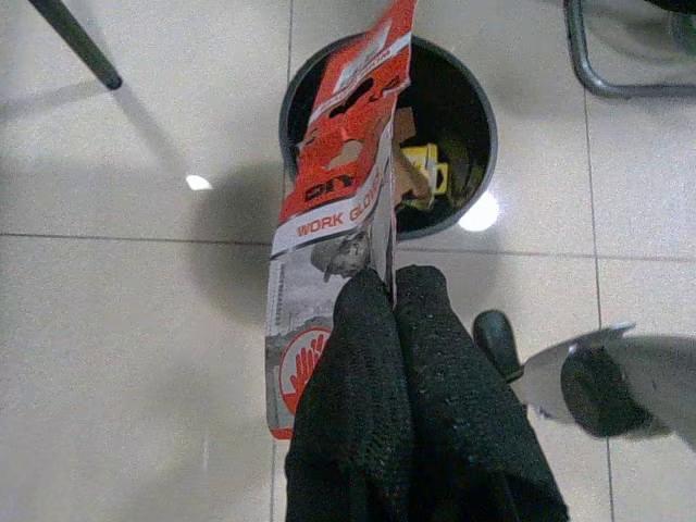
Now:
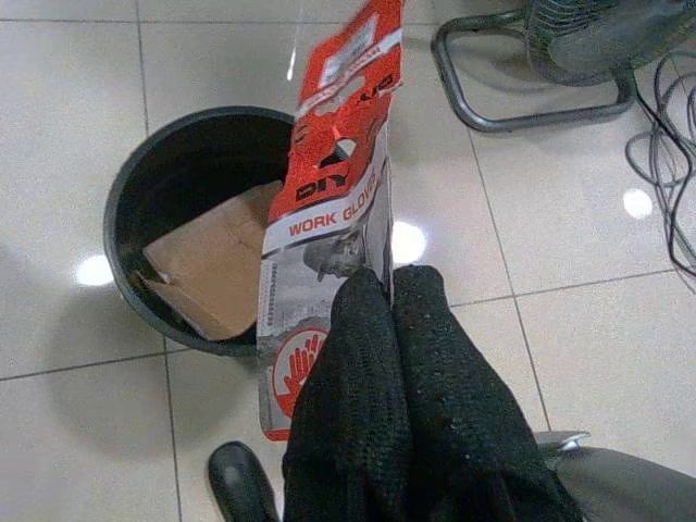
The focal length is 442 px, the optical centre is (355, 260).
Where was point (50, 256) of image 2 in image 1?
[200, 149]
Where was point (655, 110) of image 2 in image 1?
out of view
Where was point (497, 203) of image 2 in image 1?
[599, 167]
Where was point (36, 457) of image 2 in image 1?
[175, 309]
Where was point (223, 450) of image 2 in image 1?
hidden
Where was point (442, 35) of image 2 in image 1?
out of view
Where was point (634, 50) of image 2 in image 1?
out of view
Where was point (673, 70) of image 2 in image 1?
out of view
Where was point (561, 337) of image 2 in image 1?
[638, 304]
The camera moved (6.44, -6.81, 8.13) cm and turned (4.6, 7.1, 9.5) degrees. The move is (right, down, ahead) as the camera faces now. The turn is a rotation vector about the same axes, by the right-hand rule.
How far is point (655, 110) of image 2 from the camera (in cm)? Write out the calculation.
Match in image 1: out of view, so can't triangulate
Depth by eye ~ 96.4 cm
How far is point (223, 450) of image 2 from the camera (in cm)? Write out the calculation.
Match in image 1: hidden, so can't triangulate
Depth by eye ~ 59.1 cm
